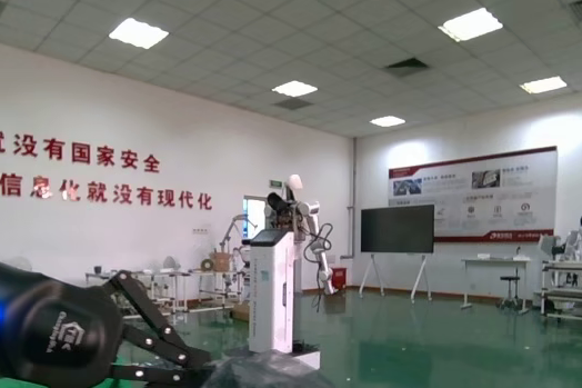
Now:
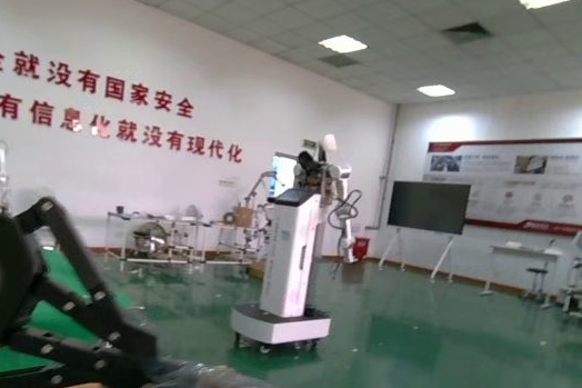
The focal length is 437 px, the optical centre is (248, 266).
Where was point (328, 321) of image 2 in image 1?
[318, 354]
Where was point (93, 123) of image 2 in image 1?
[63, 188]
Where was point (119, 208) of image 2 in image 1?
[96, 268]
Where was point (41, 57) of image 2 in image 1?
[6, 131]
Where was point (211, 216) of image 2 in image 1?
[189, 265]
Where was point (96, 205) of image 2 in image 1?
[72, 268]
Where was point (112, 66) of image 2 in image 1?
[76, 132]
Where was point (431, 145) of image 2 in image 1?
[391, 171]
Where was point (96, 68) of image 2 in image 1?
[60, 136]
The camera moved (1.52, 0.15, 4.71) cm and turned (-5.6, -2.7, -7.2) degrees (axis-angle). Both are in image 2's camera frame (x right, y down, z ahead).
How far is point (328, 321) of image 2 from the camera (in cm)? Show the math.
Match in image 1: (318, 354)
Lens distortion: small
With the camera's turn undone = (318, 354) rotated by (5.6, 2.7, 7.2) degrees = (329, 320)
Disparity in x = 329 - 328 = 1 px, too small to triangulate
Estimated depth: about 333.9 cm
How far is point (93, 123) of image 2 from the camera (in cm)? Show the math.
Match in image 1: (63, 188)
Lens distortion: small
With the camera's turn undone = (63, 188) rotated by (5.6, 2.7, 7.2) degrees = (96, 123)
Disparity in x = 96 - 93 = 3 px, too small to triangulate
Estimated depth: about 566.6 cm
